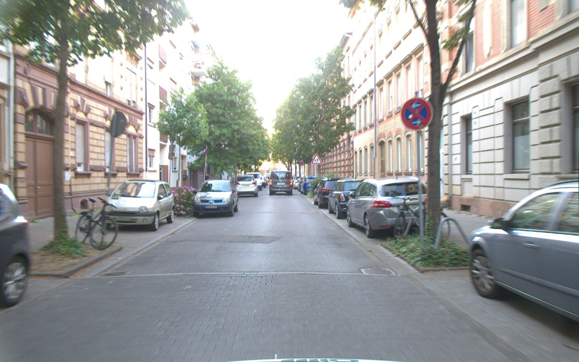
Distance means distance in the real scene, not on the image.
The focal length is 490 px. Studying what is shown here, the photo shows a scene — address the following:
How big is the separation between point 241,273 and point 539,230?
4.53 m

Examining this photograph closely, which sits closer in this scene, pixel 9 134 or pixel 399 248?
pixel 399 248

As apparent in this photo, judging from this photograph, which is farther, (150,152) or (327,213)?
(150,152)

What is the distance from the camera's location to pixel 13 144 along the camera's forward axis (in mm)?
14797

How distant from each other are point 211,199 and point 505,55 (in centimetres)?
1145

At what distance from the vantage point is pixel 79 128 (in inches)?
803

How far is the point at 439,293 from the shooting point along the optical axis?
664cm

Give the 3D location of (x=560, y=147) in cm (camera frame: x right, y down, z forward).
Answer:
(633, -68, 1157)

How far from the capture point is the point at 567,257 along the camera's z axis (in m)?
4.45

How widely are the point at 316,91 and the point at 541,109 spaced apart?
77.5ft

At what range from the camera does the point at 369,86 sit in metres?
35.9

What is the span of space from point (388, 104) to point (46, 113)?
64.5ft

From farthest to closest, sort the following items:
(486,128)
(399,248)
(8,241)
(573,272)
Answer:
(486,128)
(399,248)
(8,241)
(573,272)

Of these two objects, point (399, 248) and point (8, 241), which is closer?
point (8, 241)

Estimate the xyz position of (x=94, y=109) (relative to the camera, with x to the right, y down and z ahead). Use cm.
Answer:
(-884, -289, 2158)

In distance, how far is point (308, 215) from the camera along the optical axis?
19776mm

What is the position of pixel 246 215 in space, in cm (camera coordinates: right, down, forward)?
(-193, 143, 1963)

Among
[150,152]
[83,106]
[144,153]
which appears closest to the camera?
[83,106]

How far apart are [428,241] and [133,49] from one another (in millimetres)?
8538

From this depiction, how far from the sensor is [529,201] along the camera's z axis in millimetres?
5519

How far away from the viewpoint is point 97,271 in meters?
8.69

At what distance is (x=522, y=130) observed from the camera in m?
14.8

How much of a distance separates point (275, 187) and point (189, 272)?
29.7 meters
